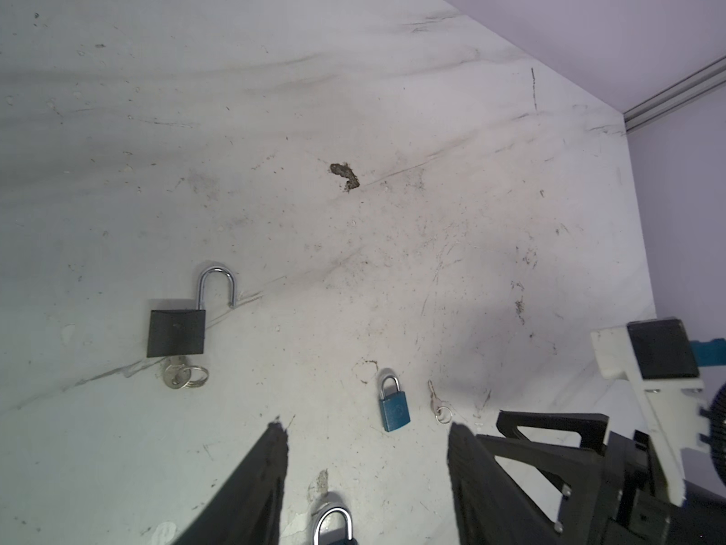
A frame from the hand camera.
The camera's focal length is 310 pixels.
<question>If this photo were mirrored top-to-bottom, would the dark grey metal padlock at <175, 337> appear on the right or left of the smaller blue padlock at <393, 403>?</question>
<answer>left</answer>
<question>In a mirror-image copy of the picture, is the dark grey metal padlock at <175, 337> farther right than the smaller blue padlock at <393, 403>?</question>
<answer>yes</answer>
